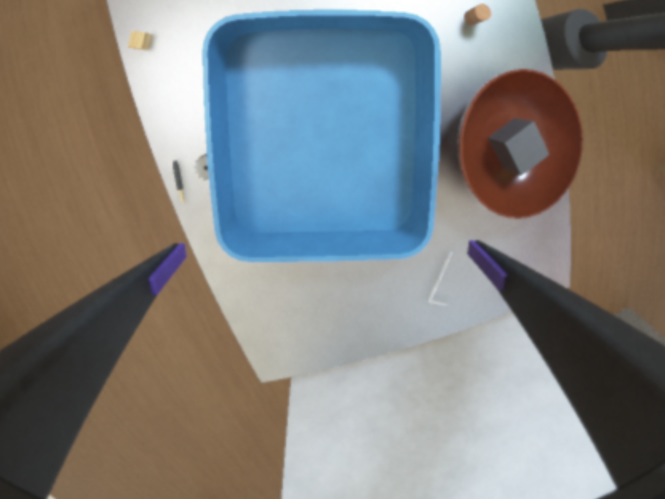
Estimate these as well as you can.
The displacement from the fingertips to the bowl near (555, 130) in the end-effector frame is 31.4 centimetres right, 2.9 centimetres up and 30.7 centimetres forward.
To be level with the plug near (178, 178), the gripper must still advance 32.0 centimetres.
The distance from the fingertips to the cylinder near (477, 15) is 38.1 centimetres.
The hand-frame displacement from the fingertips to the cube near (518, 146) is 23.6 centimetres right, 0.6 centimetres up and 27.7 centimetres forward.
